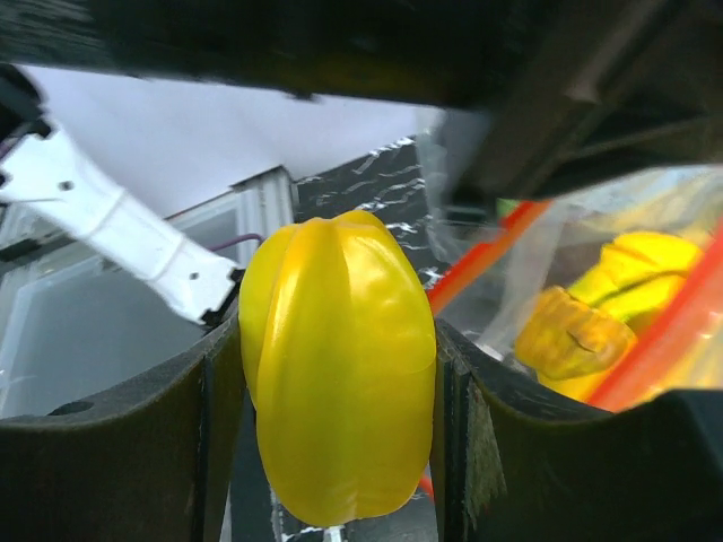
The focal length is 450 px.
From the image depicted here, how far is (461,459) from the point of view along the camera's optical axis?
9.0 cm

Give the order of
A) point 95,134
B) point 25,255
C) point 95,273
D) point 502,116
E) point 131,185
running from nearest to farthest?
point 502,116 < point 95,134 < point 131,185 < point 95,273 < point 25,255

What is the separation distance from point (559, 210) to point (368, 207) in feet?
0.976

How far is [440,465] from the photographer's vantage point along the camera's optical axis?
112mm

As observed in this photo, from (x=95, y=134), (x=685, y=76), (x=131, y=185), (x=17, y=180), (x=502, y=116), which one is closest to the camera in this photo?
(x=502, y=116)

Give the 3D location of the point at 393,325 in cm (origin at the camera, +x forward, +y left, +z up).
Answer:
(11.3, -0.8, -1.3)

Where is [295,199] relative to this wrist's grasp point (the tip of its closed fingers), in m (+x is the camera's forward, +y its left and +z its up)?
(0.533, 0.095, 0.133)

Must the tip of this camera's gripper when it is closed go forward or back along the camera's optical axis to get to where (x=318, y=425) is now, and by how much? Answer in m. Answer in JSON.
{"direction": "back", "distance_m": 0.038}

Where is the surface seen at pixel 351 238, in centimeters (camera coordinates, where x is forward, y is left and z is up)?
(11.7, 0.3, 1.0)

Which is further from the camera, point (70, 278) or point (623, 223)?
point (70, 278)

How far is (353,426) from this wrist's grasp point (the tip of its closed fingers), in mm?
43

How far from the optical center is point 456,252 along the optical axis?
50.3 centimetres

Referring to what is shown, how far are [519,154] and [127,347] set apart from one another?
67.2cm

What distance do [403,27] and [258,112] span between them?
0.600 m

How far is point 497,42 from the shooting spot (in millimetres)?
78

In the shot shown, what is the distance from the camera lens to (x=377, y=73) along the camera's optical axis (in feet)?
0.276

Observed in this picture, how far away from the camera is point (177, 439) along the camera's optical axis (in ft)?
0.248

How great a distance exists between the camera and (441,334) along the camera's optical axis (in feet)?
0.403

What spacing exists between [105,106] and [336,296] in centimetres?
61.5

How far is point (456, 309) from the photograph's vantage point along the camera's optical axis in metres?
0.493

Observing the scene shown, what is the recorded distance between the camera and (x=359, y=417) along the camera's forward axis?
0.113 meters

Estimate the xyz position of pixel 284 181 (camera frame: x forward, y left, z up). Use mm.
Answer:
(703, 124, 149)

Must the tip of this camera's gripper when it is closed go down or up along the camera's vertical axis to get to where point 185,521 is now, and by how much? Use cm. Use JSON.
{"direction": "down", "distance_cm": 2.8}

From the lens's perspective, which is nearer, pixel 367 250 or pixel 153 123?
pixel 367 250

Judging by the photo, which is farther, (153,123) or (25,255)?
(25,255)

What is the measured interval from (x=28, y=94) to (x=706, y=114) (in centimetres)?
37.8

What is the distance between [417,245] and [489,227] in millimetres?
453
